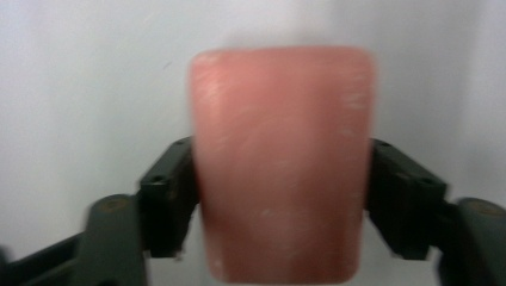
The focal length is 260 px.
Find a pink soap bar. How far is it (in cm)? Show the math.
Location: (281, 161)
Endpoints: (196, 165), (368, 165)
Size in pixels = 368 − 196 = 172 px
True size ≈ 4.5 cm
Distance = focal length × true size / size in pixels = 260 × 4.5 / 172 = 6.8 cm
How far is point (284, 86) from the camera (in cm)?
6.9
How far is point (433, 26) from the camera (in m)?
0.092
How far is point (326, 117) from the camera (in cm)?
6.8
